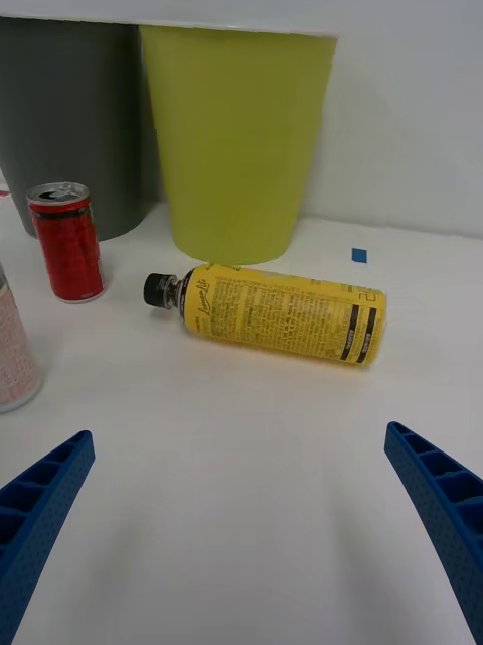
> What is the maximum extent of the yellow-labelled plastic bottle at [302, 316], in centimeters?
close to 20.4 cm
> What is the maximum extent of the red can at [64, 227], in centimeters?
close to 11.2 cm
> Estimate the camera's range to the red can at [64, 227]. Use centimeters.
The red can at [64, 227] sits about 34.7 cm away.
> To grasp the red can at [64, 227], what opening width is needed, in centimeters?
About 4.7 cm.
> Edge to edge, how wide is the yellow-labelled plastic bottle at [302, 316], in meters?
roughly 0.062 m
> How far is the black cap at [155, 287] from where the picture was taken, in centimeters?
Close to 35.2 cm.
